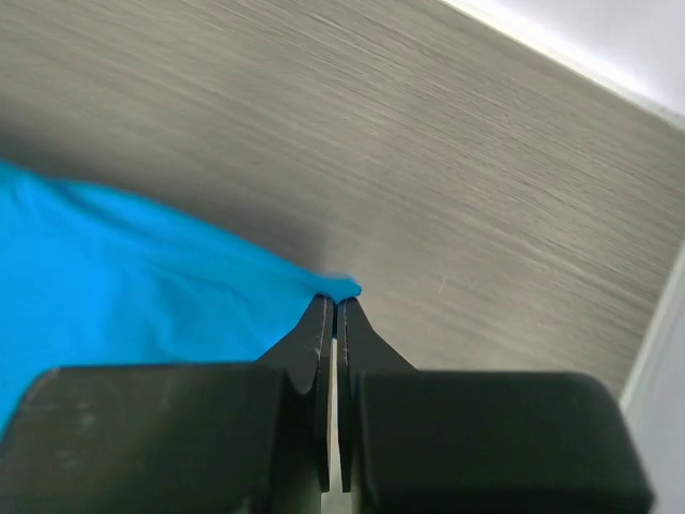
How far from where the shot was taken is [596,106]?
0.342 m

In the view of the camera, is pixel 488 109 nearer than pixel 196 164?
No

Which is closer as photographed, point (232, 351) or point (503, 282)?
point (232, 351)

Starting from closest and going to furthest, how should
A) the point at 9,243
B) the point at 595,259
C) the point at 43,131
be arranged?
1. the point at 9,243
2. the point at 43,131
3. the point at 595,259

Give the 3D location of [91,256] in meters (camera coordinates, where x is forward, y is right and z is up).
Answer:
(0.273, -0.166, 0.000)

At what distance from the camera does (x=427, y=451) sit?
0.031 m

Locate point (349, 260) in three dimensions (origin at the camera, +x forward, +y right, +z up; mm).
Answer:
(318, 4, -3)

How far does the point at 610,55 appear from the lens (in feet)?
1.078

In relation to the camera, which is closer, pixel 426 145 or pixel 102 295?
pixel 102 295

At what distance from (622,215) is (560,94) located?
0.112 meters

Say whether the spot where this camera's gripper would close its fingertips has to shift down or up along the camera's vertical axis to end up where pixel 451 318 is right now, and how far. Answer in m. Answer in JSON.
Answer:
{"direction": "down", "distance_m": 0.030}

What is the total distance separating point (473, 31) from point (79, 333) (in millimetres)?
368

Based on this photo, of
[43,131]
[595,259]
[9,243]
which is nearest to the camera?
[9,243]

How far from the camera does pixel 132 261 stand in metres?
0.276

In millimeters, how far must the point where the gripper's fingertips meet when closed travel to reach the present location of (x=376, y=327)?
177

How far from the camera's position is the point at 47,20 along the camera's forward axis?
29.6 cm

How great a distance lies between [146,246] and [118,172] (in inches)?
2.74

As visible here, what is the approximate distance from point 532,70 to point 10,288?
1.367 ft

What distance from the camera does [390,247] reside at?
0.322 metres

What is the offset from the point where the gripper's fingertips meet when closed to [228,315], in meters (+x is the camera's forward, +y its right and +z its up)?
(0.138, -0.076, -0.022)

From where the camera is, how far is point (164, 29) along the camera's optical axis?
305mm

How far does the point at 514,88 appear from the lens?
335mm

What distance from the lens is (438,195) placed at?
327 mm

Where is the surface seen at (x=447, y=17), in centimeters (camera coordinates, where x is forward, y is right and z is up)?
(32.9, 8.2, 18.9)

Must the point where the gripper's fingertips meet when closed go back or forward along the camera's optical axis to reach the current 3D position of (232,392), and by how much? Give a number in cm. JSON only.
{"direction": "back", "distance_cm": 11.5}

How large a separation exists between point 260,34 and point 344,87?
0.240ft

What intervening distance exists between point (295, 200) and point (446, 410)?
0.951 ft
